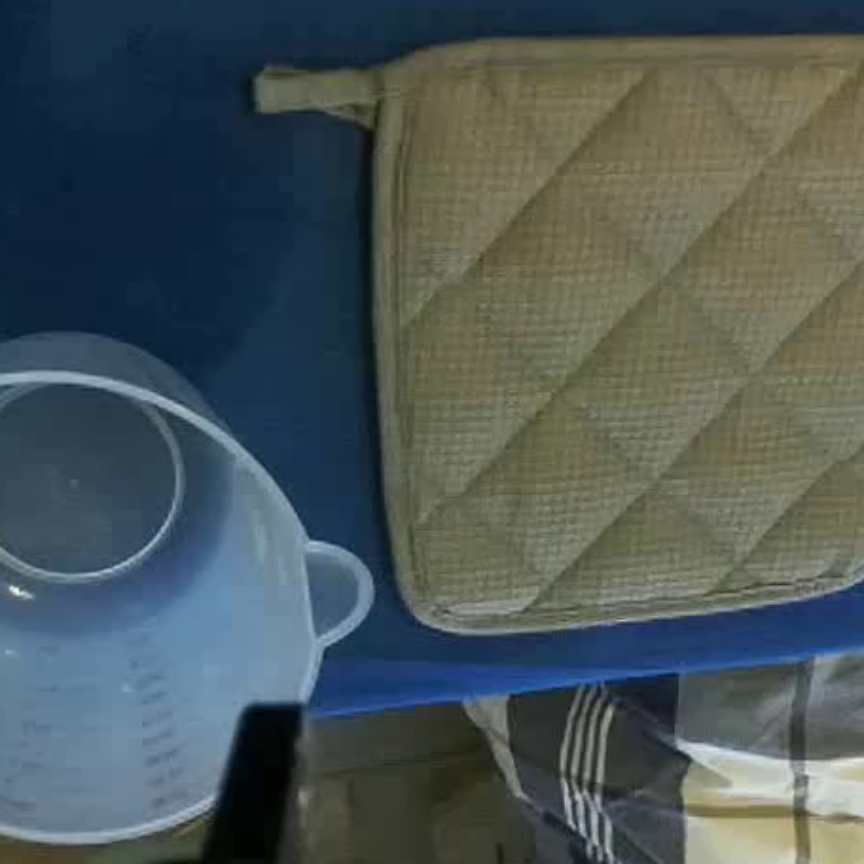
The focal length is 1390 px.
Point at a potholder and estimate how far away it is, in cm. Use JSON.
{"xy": [664, 203], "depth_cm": 47.3}
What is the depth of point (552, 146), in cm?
45.6
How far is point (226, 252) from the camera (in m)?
0.454
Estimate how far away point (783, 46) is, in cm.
46.0
